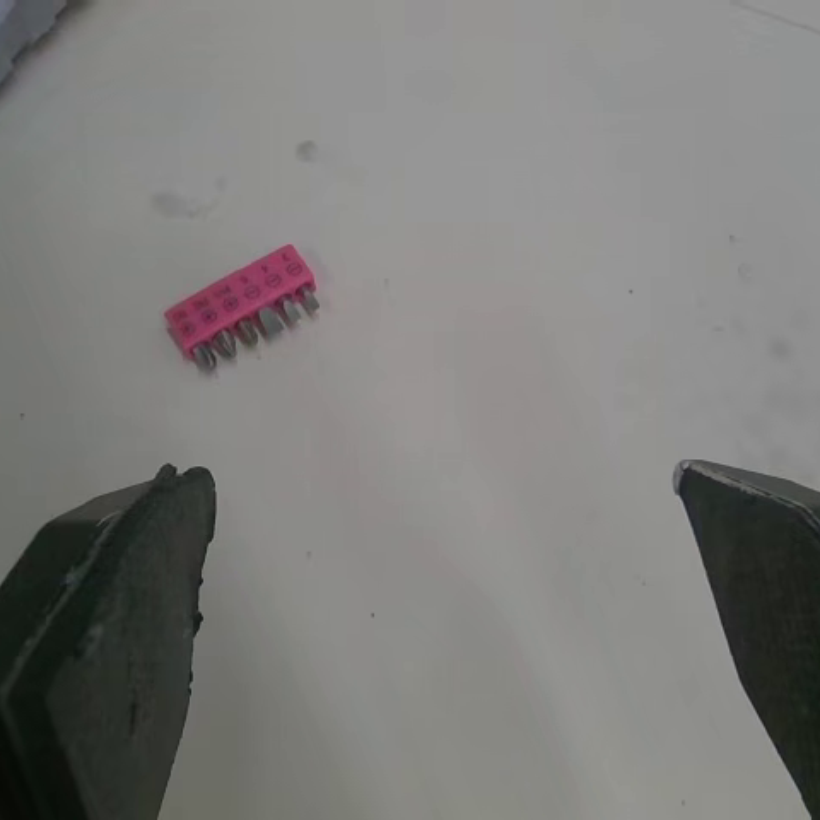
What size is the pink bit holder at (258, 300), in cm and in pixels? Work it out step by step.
Actual size ≈ 4.5 cm
Edge pixels: (179, 345), (312, 271)
Size in pixels = √((312 − 179)² + (345 − 271)²) = 152 px
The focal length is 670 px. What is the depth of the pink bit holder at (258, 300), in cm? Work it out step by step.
Depth = focal length × actual size ÷ size in pixels = 670 × 4.5 ÷ 152 = 19.8 cm
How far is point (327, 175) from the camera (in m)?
0.237
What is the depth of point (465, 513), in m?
0.187
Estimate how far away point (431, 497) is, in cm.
19.0
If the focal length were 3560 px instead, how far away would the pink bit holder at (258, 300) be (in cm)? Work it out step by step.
Depth = focal length × actual size ÷ size in pixels = 3560 × 4.5 ÷ 152 = 105.4 cm
